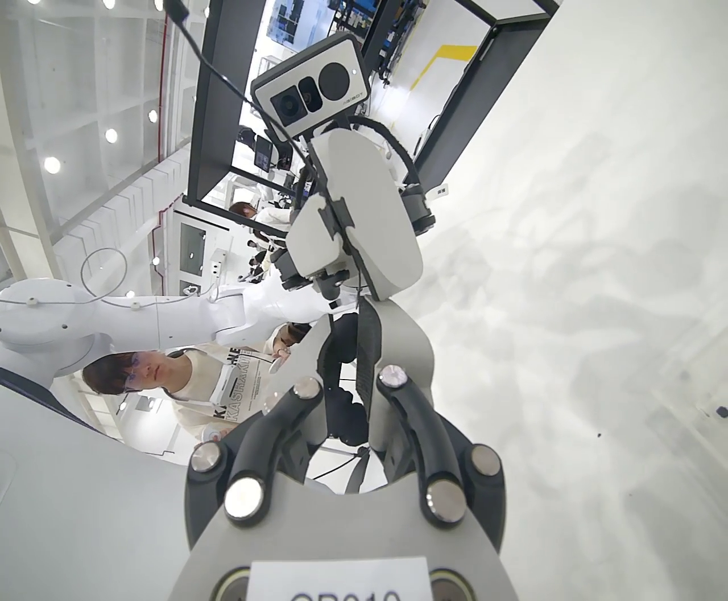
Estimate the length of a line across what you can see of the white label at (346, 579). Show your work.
True span: about 3.1 cm
Endpoints: (250, 579), (429, 579)
Span in the image = 429 - 250 = 179 px
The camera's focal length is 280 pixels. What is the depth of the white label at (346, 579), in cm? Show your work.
Depth = focal length * true span / span in the image = 280 * 3.1 / 179 = 4.8 cm
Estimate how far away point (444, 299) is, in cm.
32.5
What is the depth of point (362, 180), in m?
0.095
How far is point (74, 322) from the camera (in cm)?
34.2
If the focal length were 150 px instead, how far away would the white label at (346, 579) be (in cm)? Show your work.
Depth = focal length * true span / span in the image = 150 * 3.1 / 179 = 2.6 cm
